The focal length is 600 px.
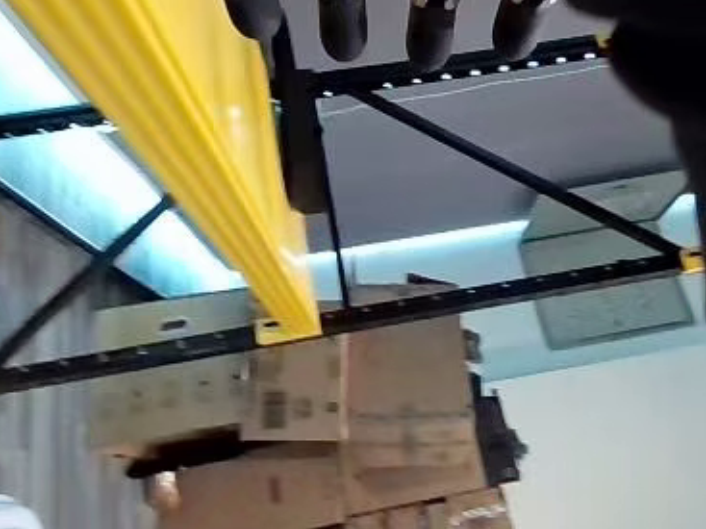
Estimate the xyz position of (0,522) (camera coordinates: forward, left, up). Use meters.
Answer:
(0.466, 0.257, -0.187)

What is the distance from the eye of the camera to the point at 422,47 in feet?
0.58

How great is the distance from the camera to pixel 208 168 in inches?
14.89

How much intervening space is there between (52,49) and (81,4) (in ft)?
0.11

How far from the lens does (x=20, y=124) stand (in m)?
1.03

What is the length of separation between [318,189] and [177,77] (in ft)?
1.47

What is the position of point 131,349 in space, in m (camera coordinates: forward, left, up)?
(0.902, 0.321, -0.122)

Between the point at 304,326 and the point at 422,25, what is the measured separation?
65.5 centimetres

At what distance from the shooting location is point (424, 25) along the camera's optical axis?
16.9 centimetres

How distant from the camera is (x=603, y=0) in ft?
0.19

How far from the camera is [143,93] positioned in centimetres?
30.1

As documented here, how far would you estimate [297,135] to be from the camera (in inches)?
29.77

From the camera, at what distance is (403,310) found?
918mm

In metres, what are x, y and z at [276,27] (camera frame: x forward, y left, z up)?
(0.165, 0.021, 0.066)

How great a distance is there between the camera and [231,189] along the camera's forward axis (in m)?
0.41
